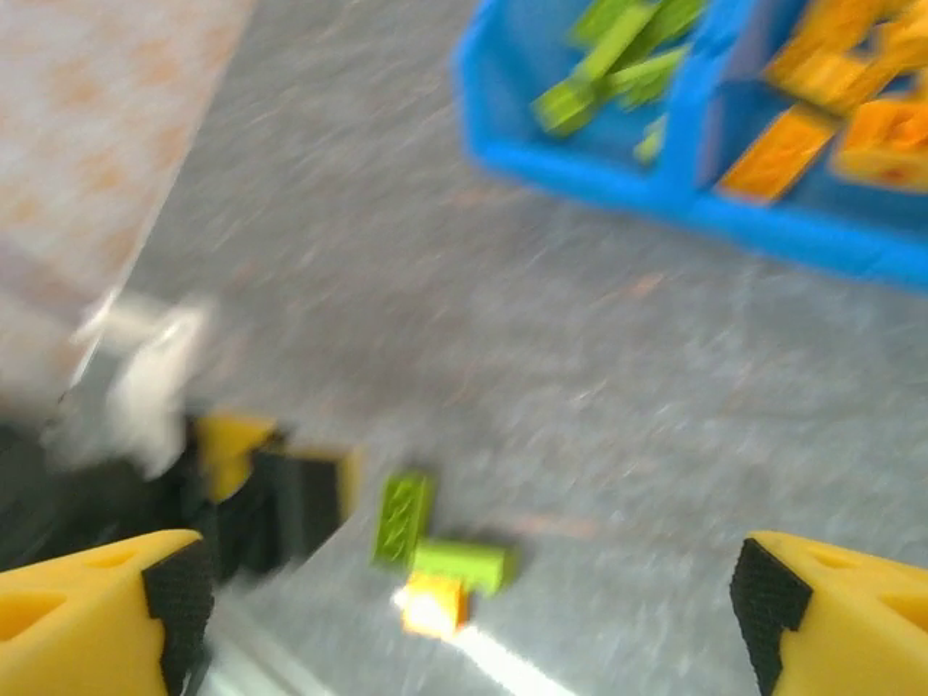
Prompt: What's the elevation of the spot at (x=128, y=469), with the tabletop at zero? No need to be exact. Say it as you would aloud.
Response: Twenty-one centimetres.

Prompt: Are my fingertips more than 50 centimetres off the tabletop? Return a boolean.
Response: False.

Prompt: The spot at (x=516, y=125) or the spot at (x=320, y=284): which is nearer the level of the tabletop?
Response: The spot at (x=320, y=284).

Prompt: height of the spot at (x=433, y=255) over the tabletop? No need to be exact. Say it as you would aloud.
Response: Zero centimetres.

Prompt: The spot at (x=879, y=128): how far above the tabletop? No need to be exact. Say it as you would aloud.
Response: Four centimetres.

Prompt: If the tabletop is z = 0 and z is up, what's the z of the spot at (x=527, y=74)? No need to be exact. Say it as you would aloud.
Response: Four centimetres.

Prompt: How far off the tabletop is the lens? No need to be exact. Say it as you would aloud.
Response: Thirty-eight centimetres.

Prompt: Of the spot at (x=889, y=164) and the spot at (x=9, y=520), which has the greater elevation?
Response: The spot at (x=9, y=520).

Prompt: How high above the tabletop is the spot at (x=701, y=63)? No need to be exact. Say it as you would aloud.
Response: Eleven centimetres.

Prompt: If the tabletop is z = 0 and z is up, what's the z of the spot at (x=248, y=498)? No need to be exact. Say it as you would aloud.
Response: Eighteen centimetres.

